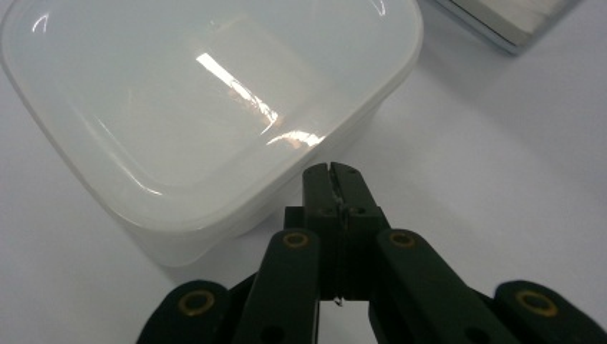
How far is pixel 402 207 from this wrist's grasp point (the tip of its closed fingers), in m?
0.06

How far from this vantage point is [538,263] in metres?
0.15

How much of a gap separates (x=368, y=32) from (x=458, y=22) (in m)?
0.06

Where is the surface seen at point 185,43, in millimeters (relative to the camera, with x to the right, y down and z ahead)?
(-69, -75, 182)

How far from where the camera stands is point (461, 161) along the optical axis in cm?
16.3

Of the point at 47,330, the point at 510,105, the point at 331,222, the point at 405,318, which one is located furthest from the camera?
the point at 510,105

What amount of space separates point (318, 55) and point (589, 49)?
0.526ft

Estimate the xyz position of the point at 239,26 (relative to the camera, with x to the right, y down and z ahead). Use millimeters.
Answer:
(-38, -87, 185)

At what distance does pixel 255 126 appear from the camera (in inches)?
6.56

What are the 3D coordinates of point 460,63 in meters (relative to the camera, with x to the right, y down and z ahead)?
(0.091, -0.062, 0.179)

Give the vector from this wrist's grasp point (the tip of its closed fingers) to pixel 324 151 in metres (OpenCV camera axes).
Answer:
(0.002, -0.017, 0.052)

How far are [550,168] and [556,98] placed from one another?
0.142ft

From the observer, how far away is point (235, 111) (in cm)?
17.0

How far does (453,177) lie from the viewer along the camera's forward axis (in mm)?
160

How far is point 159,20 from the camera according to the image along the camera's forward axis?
186 mm

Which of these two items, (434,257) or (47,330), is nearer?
(434,257)

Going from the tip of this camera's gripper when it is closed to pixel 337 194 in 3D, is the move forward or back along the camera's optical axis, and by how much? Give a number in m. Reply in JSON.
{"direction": "back", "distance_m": 0.020}

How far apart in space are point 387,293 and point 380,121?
0.12m

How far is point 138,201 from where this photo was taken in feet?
0.48

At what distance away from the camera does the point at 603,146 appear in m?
0.17

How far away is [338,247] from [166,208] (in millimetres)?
99

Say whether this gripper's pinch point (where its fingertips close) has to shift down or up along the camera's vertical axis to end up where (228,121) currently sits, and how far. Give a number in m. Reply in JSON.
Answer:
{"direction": "up", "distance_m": 0.034}

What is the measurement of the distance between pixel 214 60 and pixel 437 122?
0.427 ft

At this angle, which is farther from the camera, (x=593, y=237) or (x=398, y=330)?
(x=593, y=237)

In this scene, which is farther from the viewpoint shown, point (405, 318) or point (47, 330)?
point (47, 330)

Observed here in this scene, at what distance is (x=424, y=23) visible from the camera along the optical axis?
18.6cm

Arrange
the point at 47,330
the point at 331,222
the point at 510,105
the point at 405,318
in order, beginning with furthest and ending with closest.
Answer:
the point at 510,105
the point at 47,330
the point at 331,222
the point at 405,318
